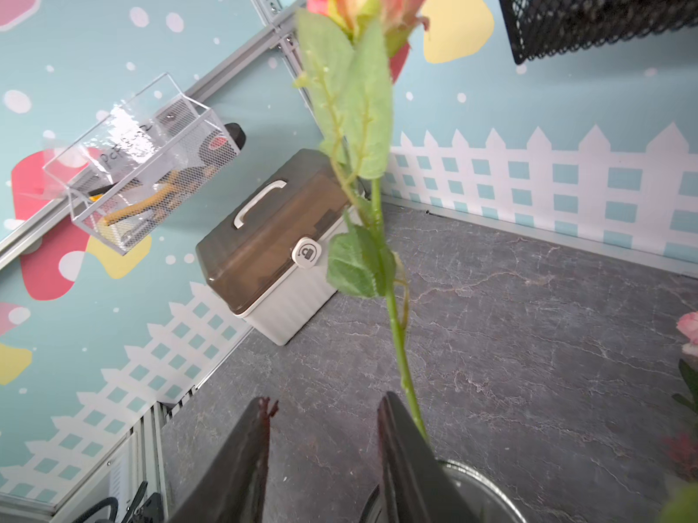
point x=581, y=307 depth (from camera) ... 41.0 cm
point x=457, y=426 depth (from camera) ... 38.4 cm
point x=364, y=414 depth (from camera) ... 44.2 cm
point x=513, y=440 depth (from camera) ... 35.4 cm
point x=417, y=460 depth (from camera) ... 7.4 cm
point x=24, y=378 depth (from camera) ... 50.0 cm
